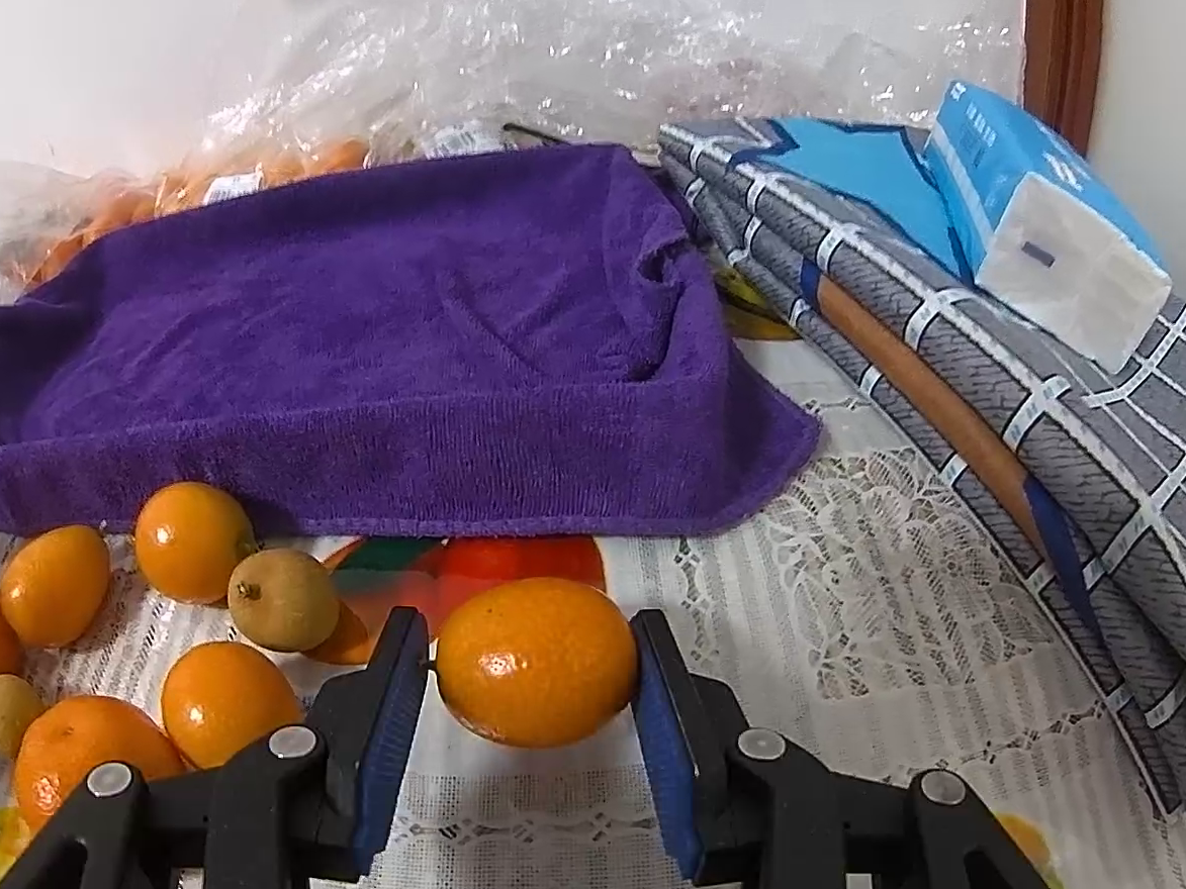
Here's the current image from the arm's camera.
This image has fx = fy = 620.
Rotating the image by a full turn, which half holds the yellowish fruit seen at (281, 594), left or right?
Left.
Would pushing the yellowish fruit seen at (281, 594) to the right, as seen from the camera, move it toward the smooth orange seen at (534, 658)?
Yes.
